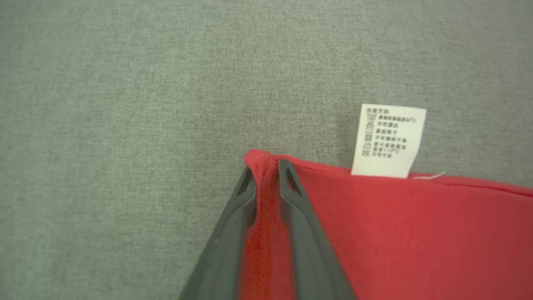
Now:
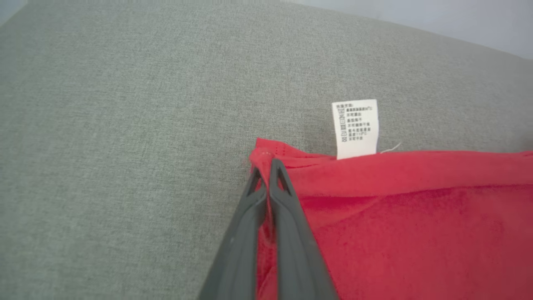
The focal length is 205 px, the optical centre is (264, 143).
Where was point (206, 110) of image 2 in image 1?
[134, 216]
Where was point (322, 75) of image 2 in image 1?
[330, 115]
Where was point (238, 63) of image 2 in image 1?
[183, 110]
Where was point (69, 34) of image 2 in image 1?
out of view
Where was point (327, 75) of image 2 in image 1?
[338, 114]
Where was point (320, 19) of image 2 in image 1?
out of view
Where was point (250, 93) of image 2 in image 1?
[203, 172]
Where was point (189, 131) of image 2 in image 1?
[112, 257]
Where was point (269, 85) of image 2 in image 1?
[235, 152]
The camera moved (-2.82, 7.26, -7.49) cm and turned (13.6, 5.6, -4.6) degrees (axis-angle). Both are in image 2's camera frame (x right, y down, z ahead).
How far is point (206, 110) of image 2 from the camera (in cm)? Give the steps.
In image 1: (134, 216)
Lens distortion: small
With the camera's turn undone = (134, 216) rotated by (-13.6, -5.6, 4.6) degrees = (76, 271)
Shift in y = 271 - 110 = 161 px
Pixels from centre = 271 - 143 = 128 px
Depth = (focal length * move down - pixels from centre * move ahead) / shift = (205 * 7.26 - 128 * (-7.49)) / 161 = (1488.3 - (-958.72)) / 161 = 2447.02 / 161 = 15.2 cm
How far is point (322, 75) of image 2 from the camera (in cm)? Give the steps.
In image 1: (330, 115)
Lens distortion: small
With the camera's turn undone = (330, 115) rotated by (-13.6, -5.6, 4.6) degrees = (308, 168)
Shift in y = 168 - 75 = 93 px
Pixels from centre = 168 - 143 = 25 px
Depth = (focal length * move down - pixels from centre * move ahead) / shift = (205 * 7.26 - 25 * (-7.49)) / 93 = (1488.3 - (-187.25)) / 93 = 1675.55 / 93 = 18.0 cm
